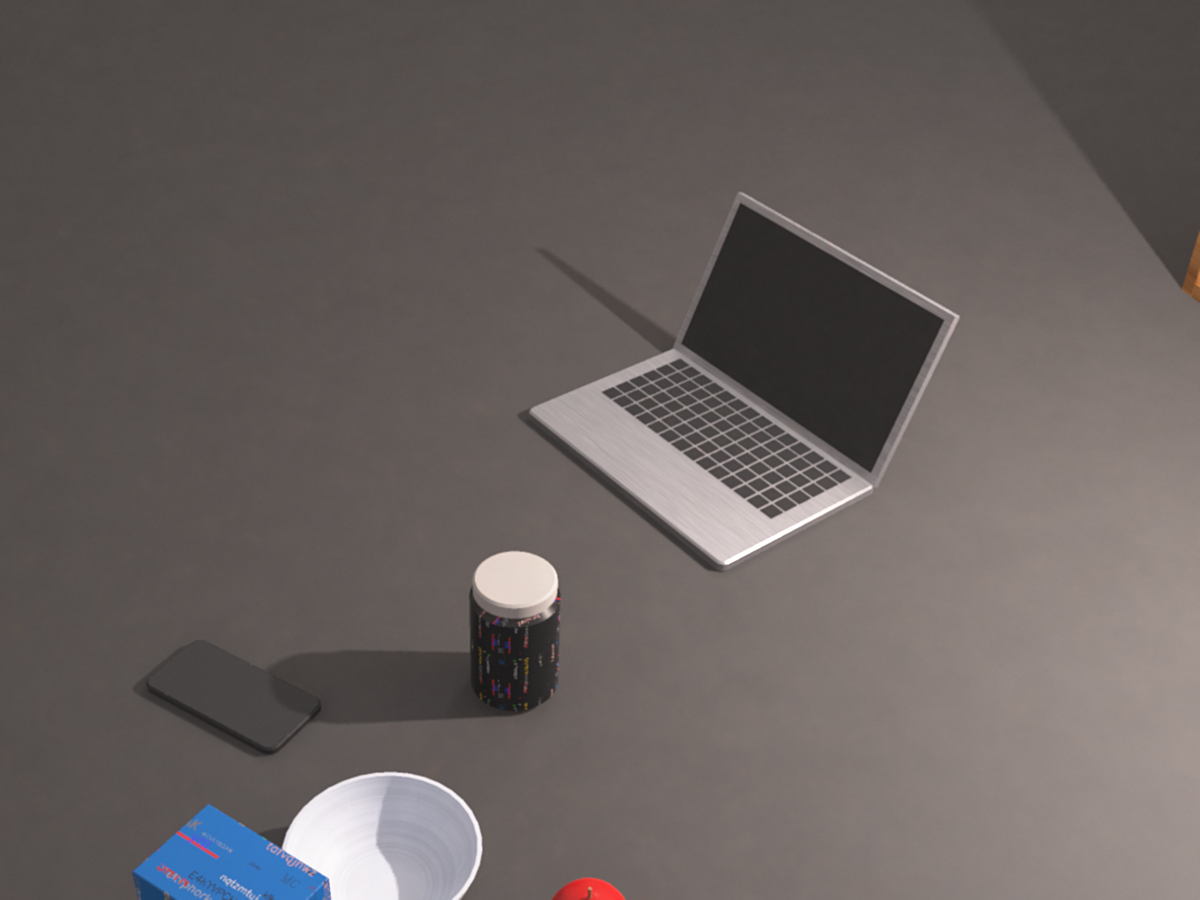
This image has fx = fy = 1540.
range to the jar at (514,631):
123 centimetres
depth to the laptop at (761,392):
164 centimetres
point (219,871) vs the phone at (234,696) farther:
the phone at (234,696)
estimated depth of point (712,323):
169 centimetres
